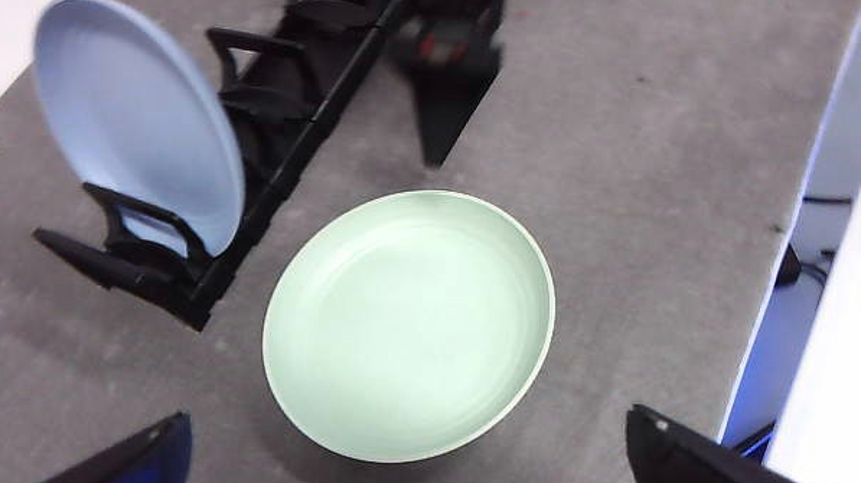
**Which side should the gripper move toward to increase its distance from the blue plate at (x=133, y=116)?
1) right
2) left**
1

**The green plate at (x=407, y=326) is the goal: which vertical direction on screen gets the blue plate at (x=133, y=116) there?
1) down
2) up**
1

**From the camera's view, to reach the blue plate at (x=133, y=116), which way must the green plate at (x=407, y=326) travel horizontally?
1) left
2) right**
1

